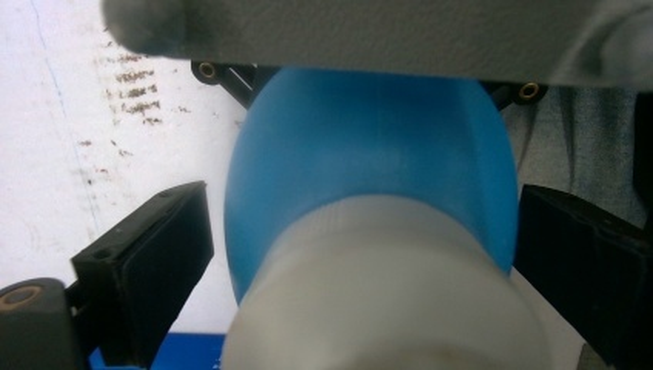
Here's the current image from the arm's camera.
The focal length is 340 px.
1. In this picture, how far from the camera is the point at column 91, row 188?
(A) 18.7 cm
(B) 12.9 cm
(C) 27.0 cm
(C)
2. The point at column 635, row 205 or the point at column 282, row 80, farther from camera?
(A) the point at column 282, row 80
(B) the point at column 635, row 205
(B)
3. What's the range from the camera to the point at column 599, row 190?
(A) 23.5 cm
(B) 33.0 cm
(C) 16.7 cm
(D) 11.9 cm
(B)
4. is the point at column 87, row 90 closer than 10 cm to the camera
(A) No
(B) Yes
(A)
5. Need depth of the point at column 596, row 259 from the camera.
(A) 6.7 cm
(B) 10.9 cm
(A)
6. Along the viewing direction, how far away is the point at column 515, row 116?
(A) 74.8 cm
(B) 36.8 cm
(B)
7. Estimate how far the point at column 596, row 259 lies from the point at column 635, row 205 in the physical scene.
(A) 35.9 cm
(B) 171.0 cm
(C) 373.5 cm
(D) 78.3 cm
(A)
